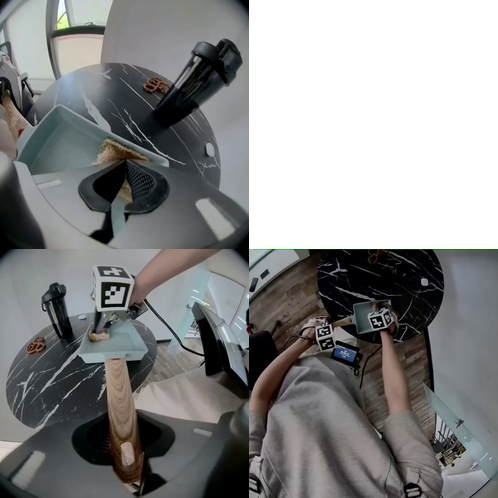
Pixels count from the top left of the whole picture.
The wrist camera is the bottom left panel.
Input: Roughly how much farther back than the spot at 71,394 is the scrubber near 98,336 (centimetres)?
Output: 9.2 cm
Input: Please compare the spot at 93,386 and the wooden handle near 120,399 and say which is nearer to the camera.
Output: the wooden handle near 120,399
Input: Looking at this photo, what's the depth of the spot at 78,375 (centimetres)?
Output: 15.1 cm
Input: From the camera, how far is the spot at 170,339 (centimetres)?
Output: 141.8 cm
